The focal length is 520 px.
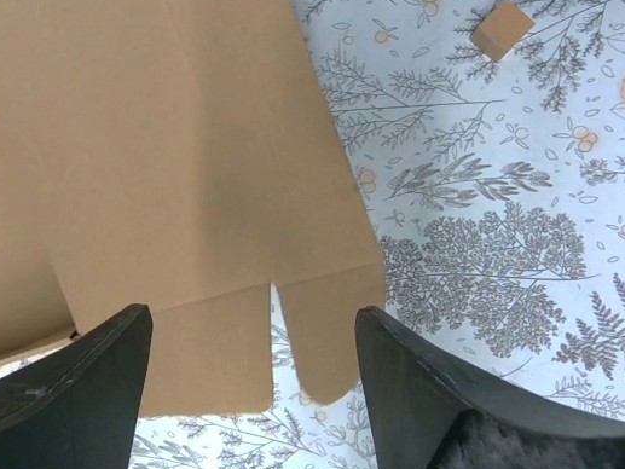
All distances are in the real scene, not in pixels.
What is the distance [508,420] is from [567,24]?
368mm

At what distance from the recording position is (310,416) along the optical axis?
0.394 meters

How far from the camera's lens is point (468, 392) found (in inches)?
3.34

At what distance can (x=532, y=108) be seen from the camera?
0.372 metres

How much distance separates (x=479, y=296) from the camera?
0.380 metres

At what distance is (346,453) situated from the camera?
0.393m

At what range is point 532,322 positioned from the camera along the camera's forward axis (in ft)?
1.243

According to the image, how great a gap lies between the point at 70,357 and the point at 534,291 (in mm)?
346

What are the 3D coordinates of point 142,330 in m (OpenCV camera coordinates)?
(-0.044, 0.025, 0.132)

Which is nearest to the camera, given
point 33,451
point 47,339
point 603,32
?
point 33,451

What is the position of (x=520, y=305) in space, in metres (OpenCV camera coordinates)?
(0.143, 0.050, 0.379)

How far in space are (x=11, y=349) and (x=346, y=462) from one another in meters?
0.283

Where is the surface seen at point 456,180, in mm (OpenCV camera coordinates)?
(99, -37, 377)

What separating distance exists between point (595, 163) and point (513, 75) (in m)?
0.080

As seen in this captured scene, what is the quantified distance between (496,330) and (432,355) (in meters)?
0.299

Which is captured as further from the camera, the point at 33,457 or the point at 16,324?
the point at 16,324

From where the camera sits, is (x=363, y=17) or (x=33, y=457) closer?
(x=33, y=457)

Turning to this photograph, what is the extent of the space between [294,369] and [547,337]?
17.9 cm

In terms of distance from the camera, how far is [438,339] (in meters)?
0.384

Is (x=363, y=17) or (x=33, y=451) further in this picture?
(x=363, y=17)

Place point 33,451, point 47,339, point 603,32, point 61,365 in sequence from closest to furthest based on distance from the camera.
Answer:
1. point 33,451
2. point 61,365
3. point 603,32
4. point 47,339

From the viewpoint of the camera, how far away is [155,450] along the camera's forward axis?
0.403 metres

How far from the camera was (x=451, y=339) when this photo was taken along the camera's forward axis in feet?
1.258
